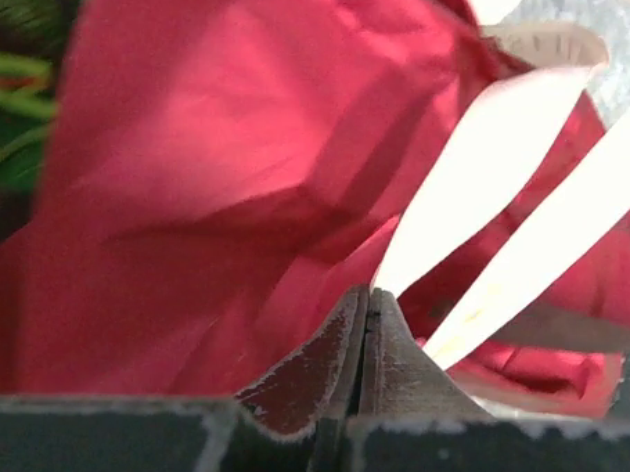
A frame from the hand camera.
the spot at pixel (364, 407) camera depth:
8.0 centimeters
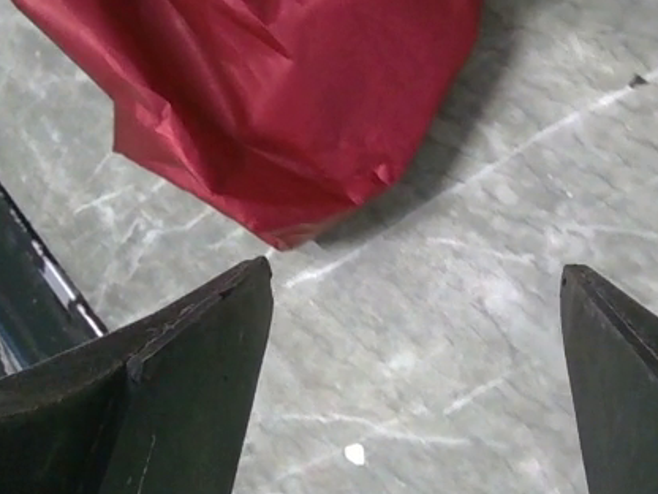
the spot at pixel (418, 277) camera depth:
28.7 centimeters
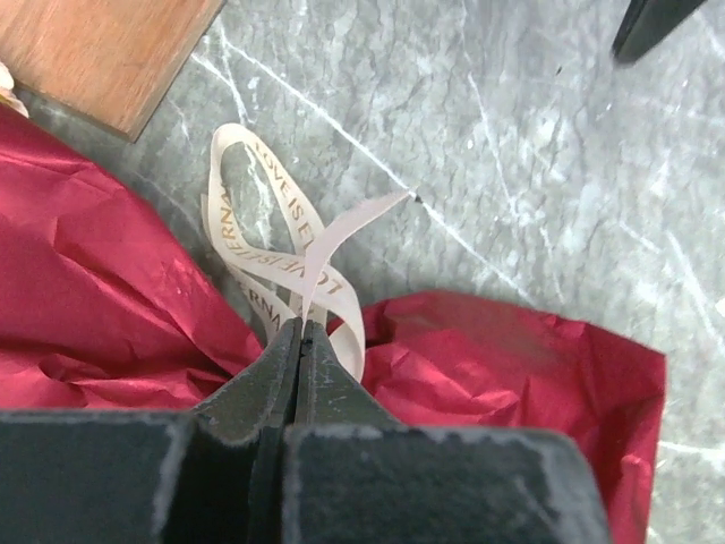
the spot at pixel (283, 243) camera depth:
27.7 centimeters
